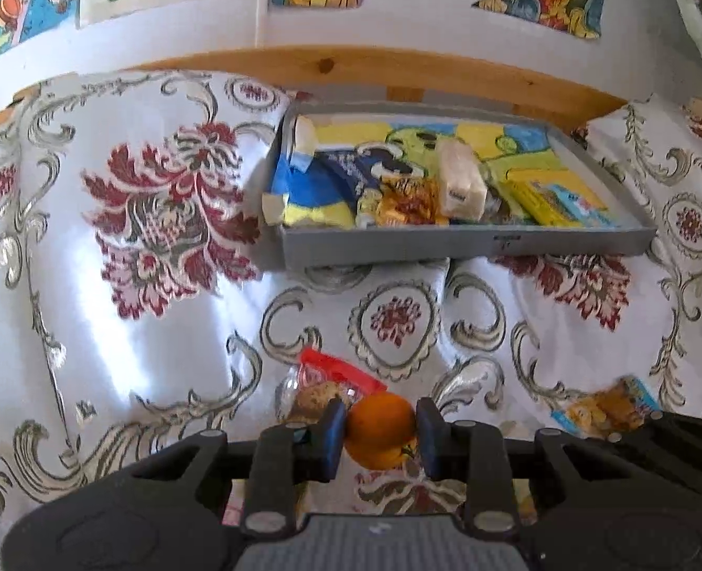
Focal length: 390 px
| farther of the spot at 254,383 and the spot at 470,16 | the spot at 470,16 |
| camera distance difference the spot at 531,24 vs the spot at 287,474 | 38.9 cm |
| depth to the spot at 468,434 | 9.6 cm |
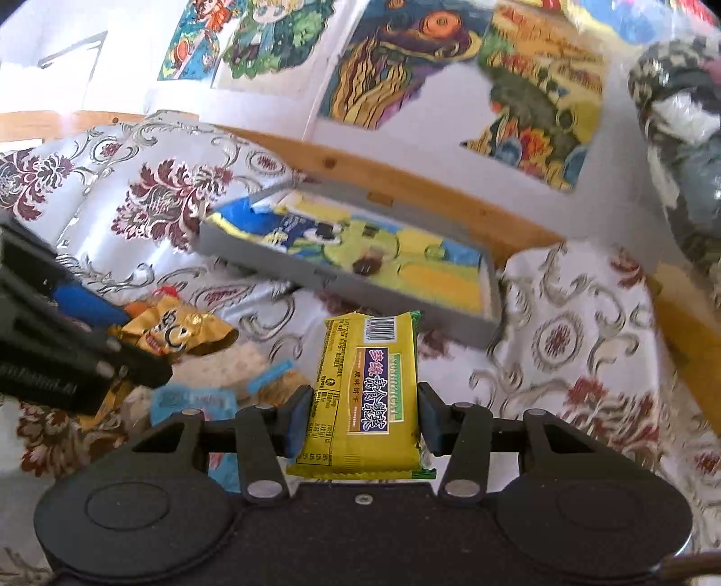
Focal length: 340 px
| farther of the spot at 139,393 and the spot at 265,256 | the spot at 265,256 |
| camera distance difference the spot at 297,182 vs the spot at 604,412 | 34.4 cm |
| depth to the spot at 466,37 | 48.1 cm |
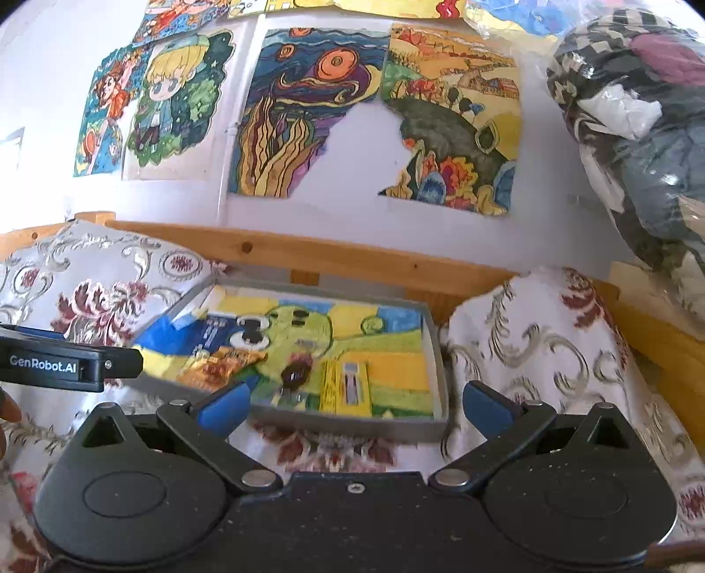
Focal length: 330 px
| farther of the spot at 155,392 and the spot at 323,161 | the spot at 323,161 |
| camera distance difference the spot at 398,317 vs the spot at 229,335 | 7.3 cm |
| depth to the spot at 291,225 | 59.3 cm |
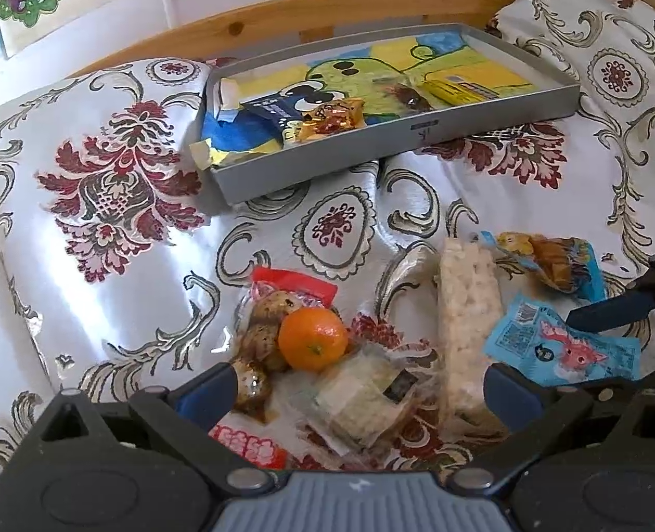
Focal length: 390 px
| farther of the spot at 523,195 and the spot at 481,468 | the spot at 523,195 |
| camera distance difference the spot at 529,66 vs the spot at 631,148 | 7.3 cm |
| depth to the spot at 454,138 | 30.4 cm |
